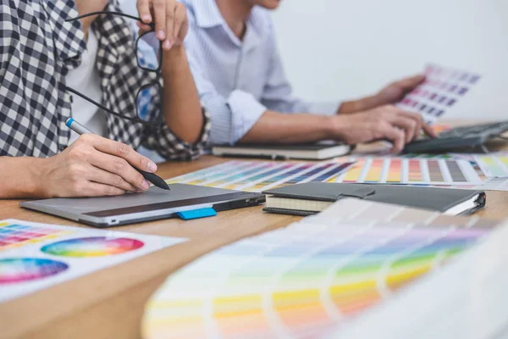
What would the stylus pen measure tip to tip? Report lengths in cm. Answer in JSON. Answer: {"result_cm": 14.6}
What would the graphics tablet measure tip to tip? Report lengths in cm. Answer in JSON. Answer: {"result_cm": 26.0}
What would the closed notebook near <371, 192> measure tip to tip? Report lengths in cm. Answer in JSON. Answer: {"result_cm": 23.1}
